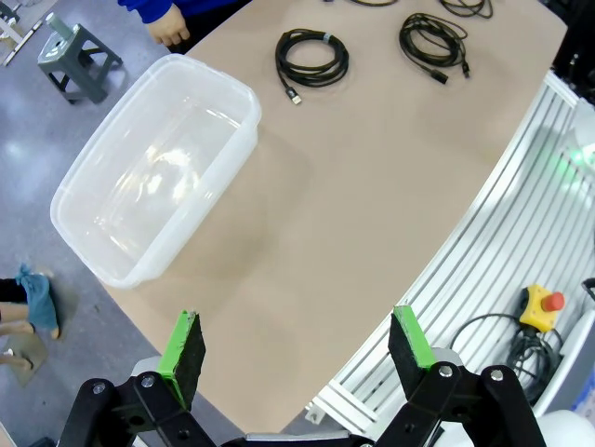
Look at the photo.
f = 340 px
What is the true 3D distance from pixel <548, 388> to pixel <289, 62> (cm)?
84.2

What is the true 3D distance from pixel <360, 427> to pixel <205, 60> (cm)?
78.6

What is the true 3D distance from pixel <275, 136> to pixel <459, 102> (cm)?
34.1

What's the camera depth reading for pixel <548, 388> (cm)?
50.2

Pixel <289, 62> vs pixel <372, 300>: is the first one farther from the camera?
yes

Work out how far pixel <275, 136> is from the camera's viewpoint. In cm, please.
54.6

